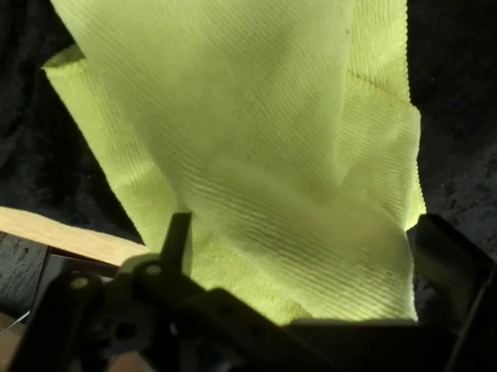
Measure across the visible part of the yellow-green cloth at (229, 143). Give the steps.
Physical size ≈ 13.7 cm
Edge pixels: (88, 143), (417, 143)
Size in the image = 417 - 88 = 329 px
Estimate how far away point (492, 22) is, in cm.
18.6
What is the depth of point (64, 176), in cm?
18.9
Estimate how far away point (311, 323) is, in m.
0.097
